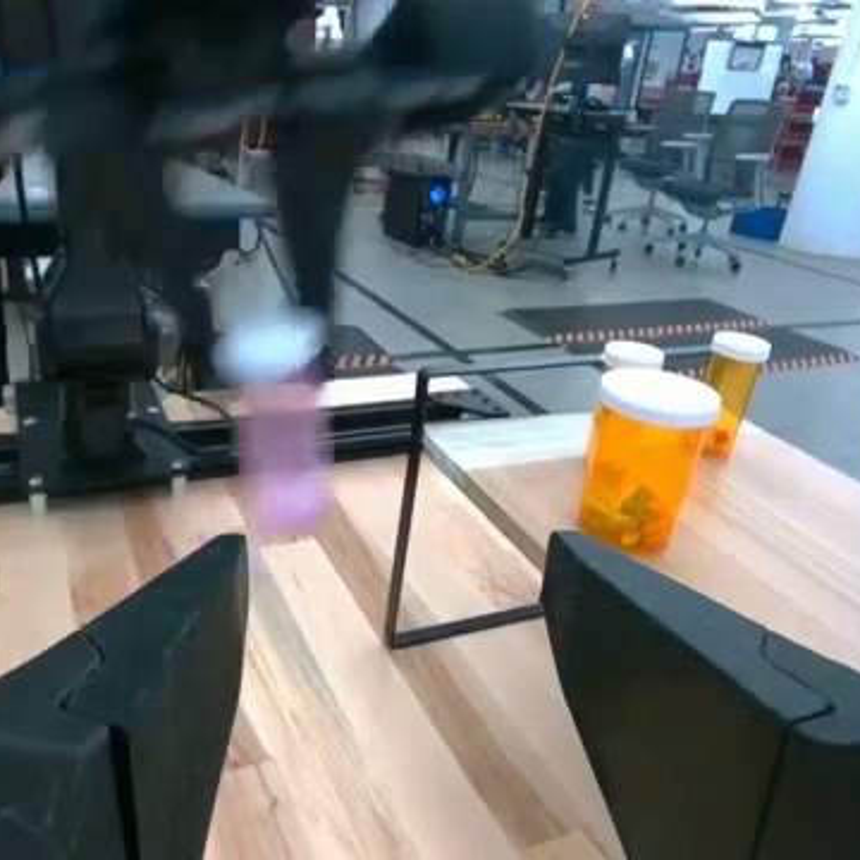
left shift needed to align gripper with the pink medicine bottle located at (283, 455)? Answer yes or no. Yes
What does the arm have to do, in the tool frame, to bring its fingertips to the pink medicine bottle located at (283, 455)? 2.3 cm to the left, then 2.8 cm down, then 10.8 cm forward
